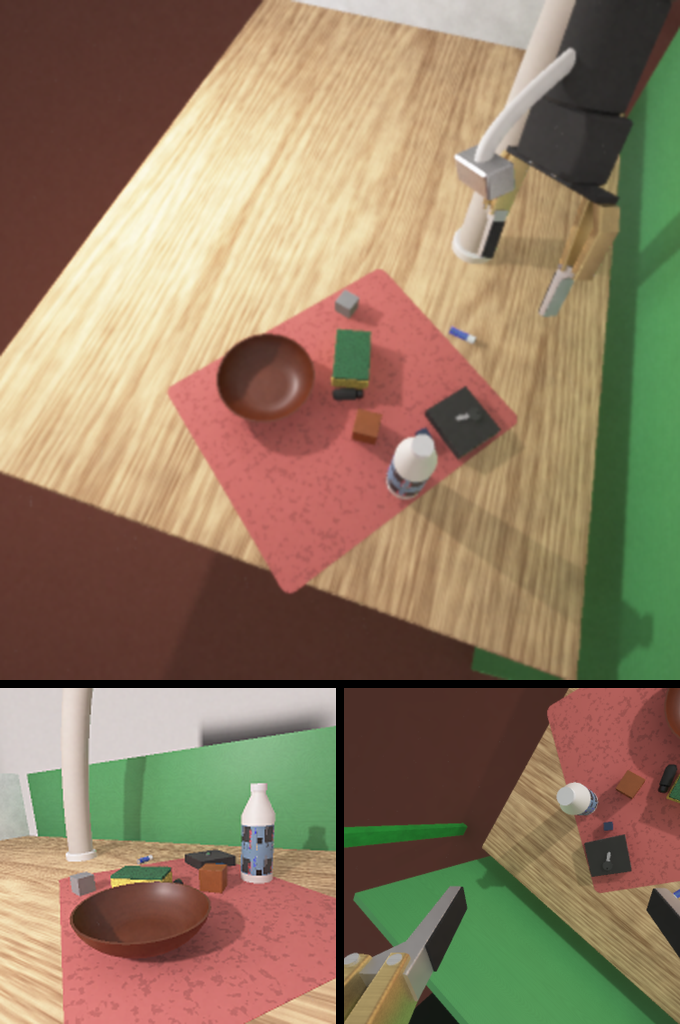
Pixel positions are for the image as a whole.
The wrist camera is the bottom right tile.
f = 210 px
(1) What's the planar correction from the current tool axis to the plug?
Solution: The horizontal and vertical correction to target the plug is 248 mm to the right and 37 mm up.
(2) Which is closer, the bottle or the box located at (601, 852), to the gripper fingertips?
Solution: Of the bottle and the box located at (601, 852), the one the claw is nearest to is the bottle.
(3) How long is a straight line from the fingertips to the key?
Solution: The distance from the fingertips to the key is 404 mm.
(4) Would lining up on the block located at (608, 825) mean heading right? (Y/N)
Solution: Y.
(5) Range to the plug?
Solution: Along the camera's viewing axis, the plug is 417 mm out.
